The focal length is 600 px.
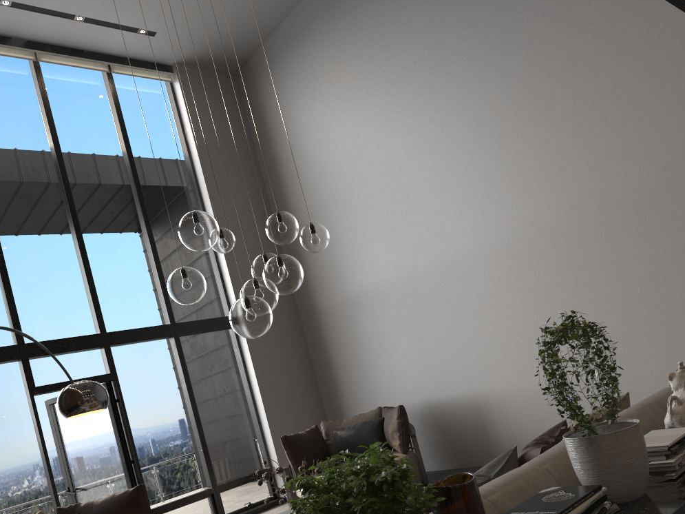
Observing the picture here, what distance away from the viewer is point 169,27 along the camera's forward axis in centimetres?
784

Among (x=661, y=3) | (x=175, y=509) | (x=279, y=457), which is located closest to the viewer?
(x=661, y=3)

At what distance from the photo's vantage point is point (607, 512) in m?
1.45

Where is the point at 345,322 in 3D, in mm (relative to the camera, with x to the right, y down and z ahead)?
(44, 837, 7752)

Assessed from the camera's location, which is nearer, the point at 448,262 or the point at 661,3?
the point at 661,3

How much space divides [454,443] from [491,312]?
159 centimetres

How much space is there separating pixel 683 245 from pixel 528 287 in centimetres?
141

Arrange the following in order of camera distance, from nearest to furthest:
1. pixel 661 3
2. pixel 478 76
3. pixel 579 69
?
pixel 661 3, pixel 579 69, pixel 478 76

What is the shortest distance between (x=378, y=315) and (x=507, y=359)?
6.00ft

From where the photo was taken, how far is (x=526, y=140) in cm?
584

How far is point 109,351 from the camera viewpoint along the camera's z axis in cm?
674

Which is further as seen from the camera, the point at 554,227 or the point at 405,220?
the point at 405,220

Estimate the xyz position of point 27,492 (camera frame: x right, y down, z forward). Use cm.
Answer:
(-317, 235, 579)

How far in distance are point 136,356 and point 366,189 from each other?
132 inches

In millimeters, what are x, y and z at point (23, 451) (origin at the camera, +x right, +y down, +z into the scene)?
(-3244, 1960, 5909)

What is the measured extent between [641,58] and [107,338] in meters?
5.85

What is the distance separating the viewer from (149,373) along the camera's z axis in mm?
7040

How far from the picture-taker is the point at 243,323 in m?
3.20

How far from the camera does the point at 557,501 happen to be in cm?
143

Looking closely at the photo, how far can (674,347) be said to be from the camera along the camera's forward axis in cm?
488

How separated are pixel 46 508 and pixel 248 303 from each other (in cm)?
429

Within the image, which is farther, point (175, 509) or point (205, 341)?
point (205, 341)

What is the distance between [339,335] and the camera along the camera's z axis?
7852 millimetres
